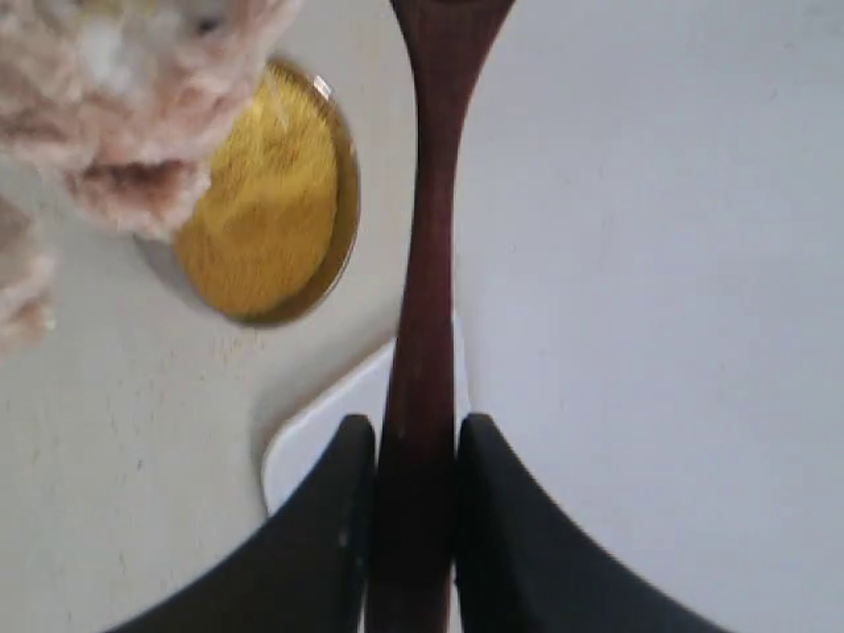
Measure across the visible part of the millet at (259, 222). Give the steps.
Physical size ≈ 13.0 cm
Edges: (212, 306), (322, 112)
Apparent size = sqrt((322 - 212)^2 + (306 - 112)^2) = 223 px
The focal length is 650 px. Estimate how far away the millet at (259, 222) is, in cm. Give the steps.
Distance from the camera = focal length * physical size / apparent size = 650 * 13.0 / 223 = 37.9 cm
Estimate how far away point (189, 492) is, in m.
0.402
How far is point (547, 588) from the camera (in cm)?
6.7
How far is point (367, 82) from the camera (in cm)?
50.3
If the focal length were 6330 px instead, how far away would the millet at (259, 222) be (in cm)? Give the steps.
Distance from the camera = focal length * physical size / apparent size = 6330 * 13.0 / 223 = 369.0 cm
